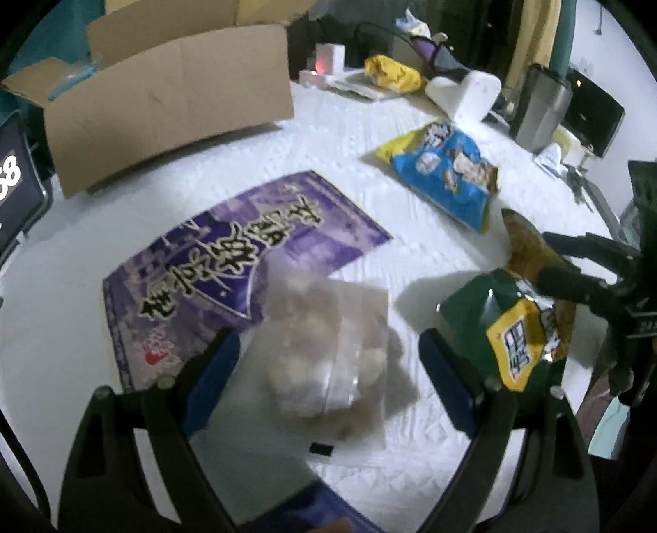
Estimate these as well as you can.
[request] How far is the point at 288,151 from me, looking through this camera in mm? Leave out the unit.
[reply] 226
[request] Could you estimate how far the open cardboard box at 164,94 is from the camera in mm? Leave out the unit.
[reply] 152
[request] Is the flat purple snack bag at 230,262 more distant from the camera than 300 millimetres? (yes/no)
[reply] No.
[request] Could you tell me how far apart the flat purple snack bag at 230,262 and the point at 495,351 really are in mm? Leave out the unit.
[reply] 150
[request] The point at 205,225 is less than 80 millimetres from camera, true? (yes/no)
[reply] No.
[request] How much more remote from the camera is the point at 275,232 than the point at 495,351 in mm? Leave out the unit.
[reply] 52
[request] Which one is more distant from the lens: the point at 159,183 or the point at 318,433?
[reply] point at 159,183
[request] Guess how far the point at 464,235 is from the lens. (Unit: mm) Leave out the unit.
[reply] 175
